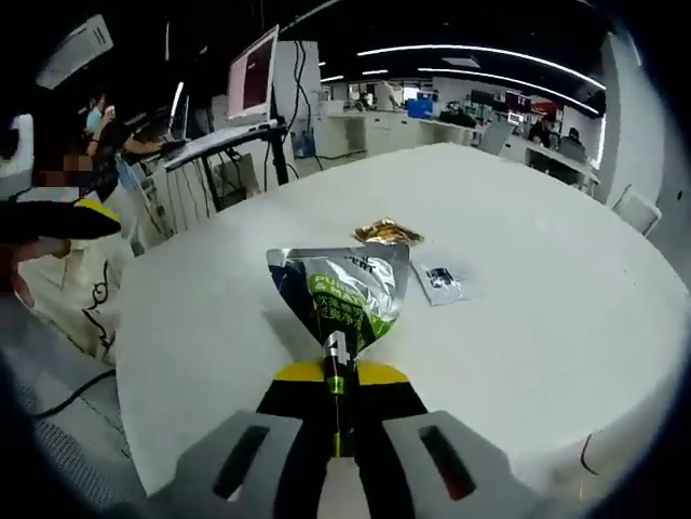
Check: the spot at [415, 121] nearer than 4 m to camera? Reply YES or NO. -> YES
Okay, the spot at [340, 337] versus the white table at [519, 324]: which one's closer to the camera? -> spot at [340, 337]
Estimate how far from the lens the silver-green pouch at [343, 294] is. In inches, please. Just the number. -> 5.1
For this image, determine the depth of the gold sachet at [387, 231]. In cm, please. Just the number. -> 27.8
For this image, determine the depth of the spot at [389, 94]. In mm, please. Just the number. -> 3592
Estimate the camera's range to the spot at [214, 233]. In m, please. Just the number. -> 0.323
